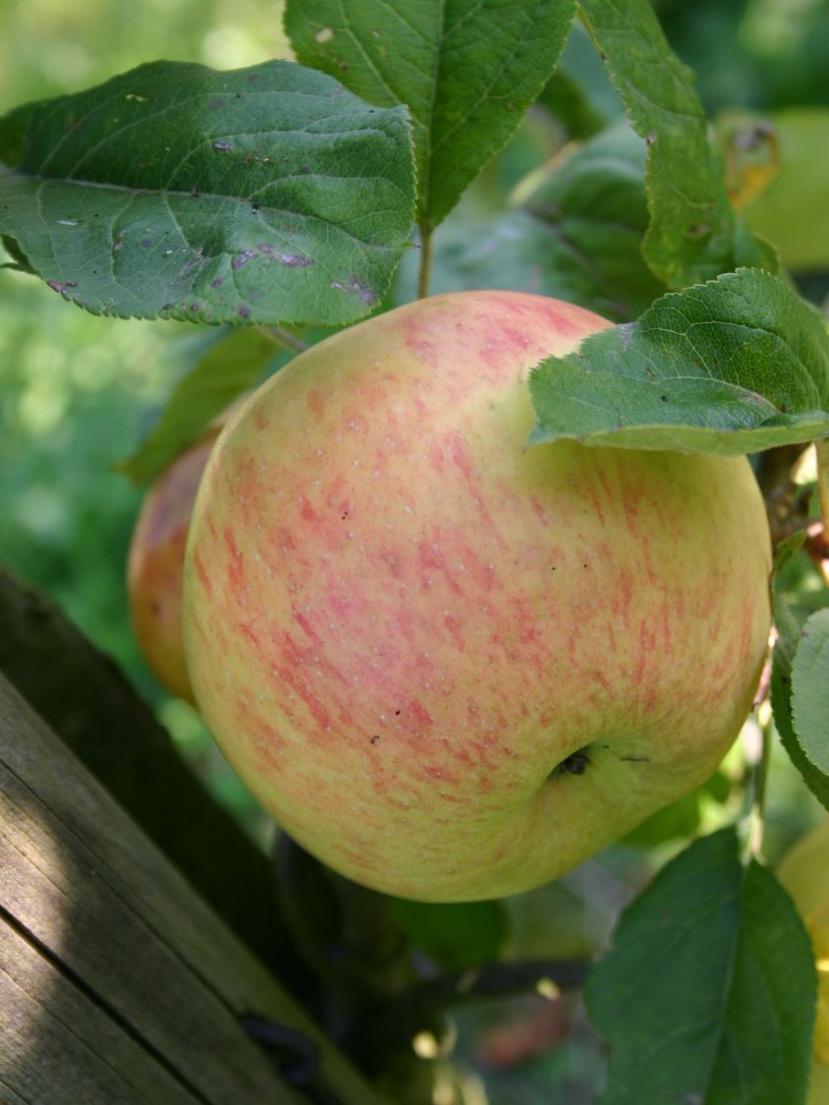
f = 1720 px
dist pixel (372, 278) to the ripe apple near (464, 606) (mm) ... 44
measured depth of the ripe apple near (464, 606) (mm) ... 222
pixel (725, 931) → pixel (663, 692) length (mm) ... 56
